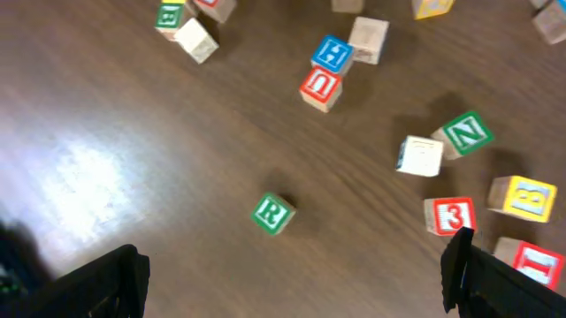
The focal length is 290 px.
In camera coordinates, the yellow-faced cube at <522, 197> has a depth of 22.5cm.
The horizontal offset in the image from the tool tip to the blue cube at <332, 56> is 4.9cm right.
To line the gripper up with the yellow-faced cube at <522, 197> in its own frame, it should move 19.1cm right and 5.1cm down.
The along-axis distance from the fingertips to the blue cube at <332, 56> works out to 21.9cm.
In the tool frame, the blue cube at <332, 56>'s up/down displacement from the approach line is 4.6cm up.
